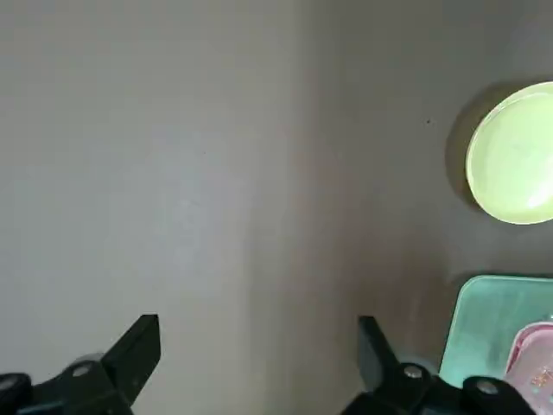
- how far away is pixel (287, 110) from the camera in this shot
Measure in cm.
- It's about 44 cm away.
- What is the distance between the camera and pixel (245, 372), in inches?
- Pixel (245, 372) sits about 22 in away.
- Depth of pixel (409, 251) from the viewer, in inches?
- The depth is 19 in.
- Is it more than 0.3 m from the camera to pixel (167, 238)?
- Yes
